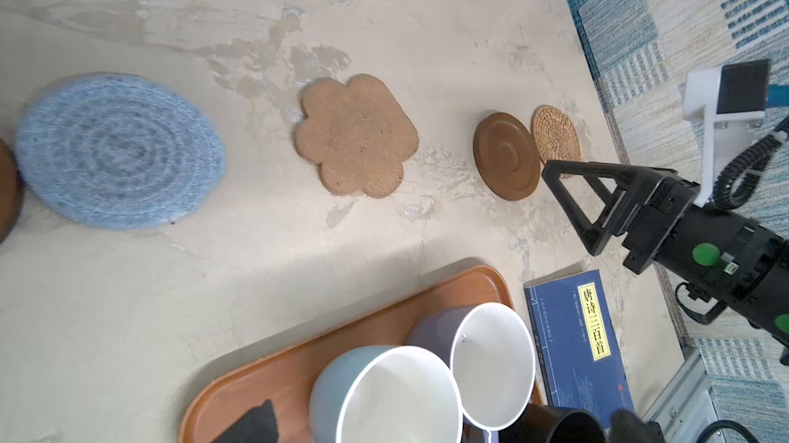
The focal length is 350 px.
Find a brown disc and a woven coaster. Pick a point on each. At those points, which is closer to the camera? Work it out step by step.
Brown disc: at (506, 156), depth ≈ 44.9 cm
Woven coaster: at (119, 152), depth ≈ 23.6 cm
Compare the depths: 23.6 < 44.9
Closer to the camera: woven coaster
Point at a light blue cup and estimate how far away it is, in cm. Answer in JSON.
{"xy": [385, 412], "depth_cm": 26.8}
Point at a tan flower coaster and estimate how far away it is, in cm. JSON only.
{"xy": [358, 134], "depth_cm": 33.7}
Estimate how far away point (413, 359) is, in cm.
22.9
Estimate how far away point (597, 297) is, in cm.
47.3
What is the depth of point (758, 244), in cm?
22.8
